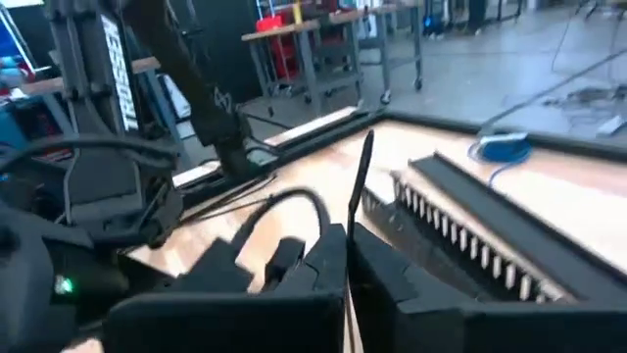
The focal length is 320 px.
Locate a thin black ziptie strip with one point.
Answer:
(362, 181)

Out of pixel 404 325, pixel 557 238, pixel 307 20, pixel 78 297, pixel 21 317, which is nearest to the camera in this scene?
pixel 404 325

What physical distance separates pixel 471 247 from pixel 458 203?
0.397 ft

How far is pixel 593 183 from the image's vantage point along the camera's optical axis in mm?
395

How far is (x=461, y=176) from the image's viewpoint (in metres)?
0.47

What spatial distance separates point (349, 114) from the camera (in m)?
0.83

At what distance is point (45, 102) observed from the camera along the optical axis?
2.12 meters

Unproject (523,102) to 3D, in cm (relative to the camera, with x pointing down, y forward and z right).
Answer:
(-65.7, 275.2, 183.2)

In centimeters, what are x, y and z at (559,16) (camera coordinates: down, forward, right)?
(-257.7, 501.5, 392.1)

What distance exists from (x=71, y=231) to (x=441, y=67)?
475.2 centimetres

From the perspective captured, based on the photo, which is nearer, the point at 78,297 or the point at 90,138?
the point at 78,297

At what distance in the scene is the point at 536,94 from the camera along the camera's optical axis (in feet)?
9.34

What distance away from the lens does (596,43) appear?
12.252 feet

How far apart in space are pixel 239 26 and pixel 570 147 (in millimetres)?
4236

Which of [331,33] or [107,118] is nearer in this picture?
[107,118]

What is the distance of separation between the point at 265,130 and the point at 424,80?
2038mm

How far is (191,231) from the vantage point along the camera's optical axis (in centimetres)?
48.3

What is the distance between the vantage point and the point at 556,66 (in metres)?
3.37
